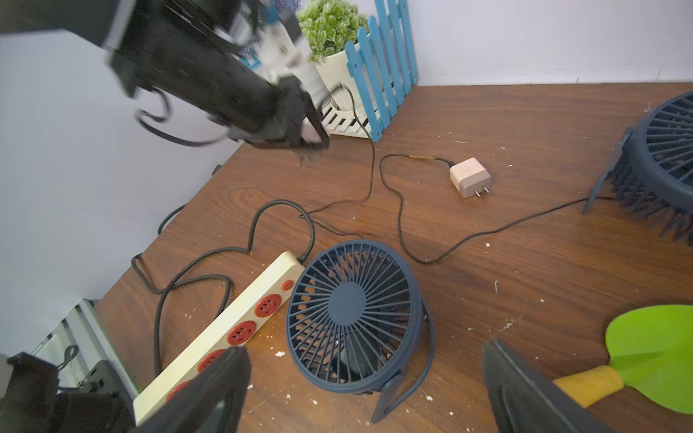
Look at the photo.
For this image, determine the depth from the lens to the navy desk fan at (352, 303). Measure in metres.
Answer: Around 0.216m
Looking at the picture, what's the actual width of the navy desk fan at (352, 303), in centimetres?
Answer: Around 16.2cm
